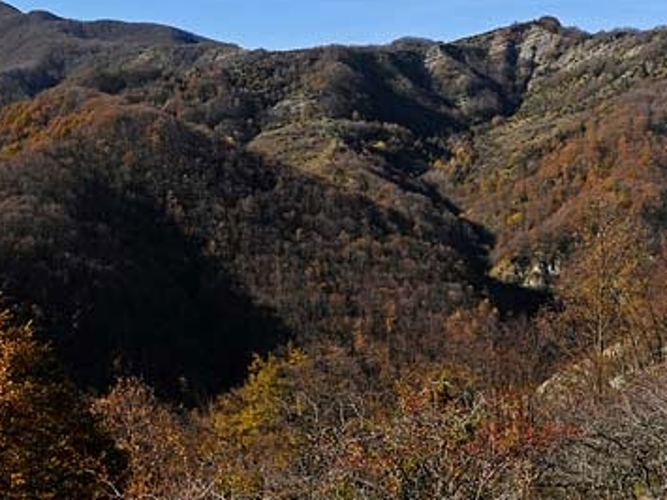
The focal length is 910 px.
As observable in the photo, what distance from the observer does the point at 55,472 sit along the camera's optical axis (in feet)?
73.7

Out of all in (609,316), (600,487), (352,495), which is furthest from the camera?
(609,316)

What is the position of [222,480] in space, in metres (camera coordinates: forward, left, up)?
(12.67, 1.48, -3.10)

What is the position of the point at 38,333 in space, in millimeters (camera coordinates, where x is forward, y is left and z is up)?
(79144, 24749, -6927)

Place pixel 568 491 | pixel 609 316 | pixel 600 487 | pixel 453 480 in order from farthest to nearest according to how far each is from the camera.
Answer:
pixel 609 316
pixel 568 491
pixel 600 487
pixel 453 480

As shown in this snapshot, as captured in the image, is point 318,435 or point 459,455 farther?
point 318,435

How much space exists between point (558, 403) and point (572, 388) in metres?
8.20

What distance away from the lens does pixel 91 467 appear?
23.1 meters

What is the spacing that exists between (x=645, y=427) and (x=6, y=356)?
15946 millimetres

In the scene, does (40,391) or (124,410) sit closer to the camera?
(40,391)

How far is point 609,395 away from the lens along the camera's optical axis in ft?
92.6

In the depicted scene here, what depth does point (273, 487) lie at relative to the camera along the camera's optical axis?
13.2 m

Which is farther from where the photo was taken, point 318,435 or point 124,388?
point 124,388

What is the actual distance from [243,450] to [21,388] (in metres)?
11.4

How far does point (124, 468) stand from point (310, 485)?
13609 mm

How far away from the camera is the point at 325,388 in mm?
55359

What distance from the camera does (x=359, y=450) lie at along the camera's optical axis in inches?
551

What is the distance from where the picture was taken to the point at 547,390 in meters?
50.6

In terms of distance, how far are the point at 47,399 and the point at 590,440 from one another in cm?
1428

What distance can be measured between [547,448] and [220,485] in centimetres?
988

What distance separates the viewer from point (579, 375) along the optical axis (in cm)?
5046

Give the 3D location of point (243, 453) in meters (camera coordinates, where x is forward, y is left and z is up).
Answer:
(28.83, 2.73, -6.27)

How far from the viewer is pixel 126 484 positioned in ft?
81.2
